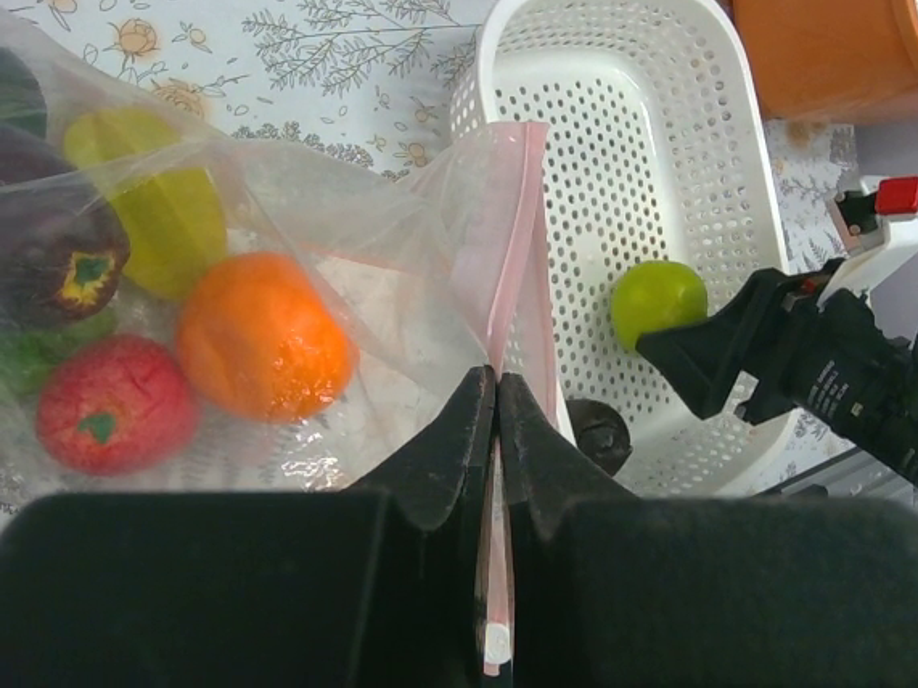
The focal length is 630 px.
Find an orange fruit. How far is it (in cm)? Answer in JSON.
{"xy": [262, 346], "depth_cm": 28.1}
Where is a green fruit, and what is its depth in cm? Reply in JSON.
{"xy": [659, 294], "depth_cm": 44.6}
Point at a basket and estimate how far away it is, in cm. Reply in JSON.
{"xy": [627, 60], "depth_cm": 49.4}
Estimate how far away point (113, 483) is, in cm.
27.7
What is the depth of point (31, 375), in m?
0.257
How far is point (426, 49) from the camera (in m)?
0.418
